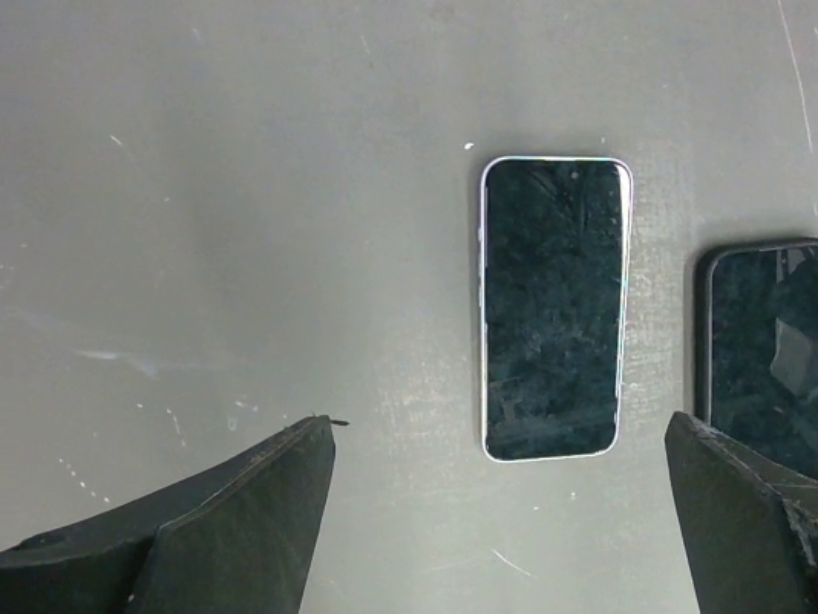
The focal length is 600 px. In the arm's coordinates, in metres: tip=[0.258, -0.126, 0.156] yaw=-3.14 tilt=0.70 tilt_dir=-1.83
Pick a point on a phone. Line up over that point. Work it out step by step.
Phone: at (555, 222)
Spot straight below the gripper: (437, 338)
Error right in the image ≈ 0.054 m
Error up in the image ≈ 0.054 m
Image right, in the arm's axes = (cos(yaw), sin(yaw)) = (cos(-3.14), sin(-3.14)) = (-1.000, -0.002)
Image up, in the arm's axes = (-sin(yaw), cos(yaw)) = (0.002, -1.000)
Move = error right * image right + error up * image up = 0.054 * (-1.000, -0.002) + 0.054 * (0.002, -1.000) = (-0.054, -0.054) m
Target = tip + move = (0.258, -0.126) + (-0.054, -0.054) = (0.204, -0.180) m
Distance to move = sqrt((-0.054)^2 + (-0.054)^2) = 0.076 m
Lined up already (within 0.02 m)? 0.076 >= 0.02, so no
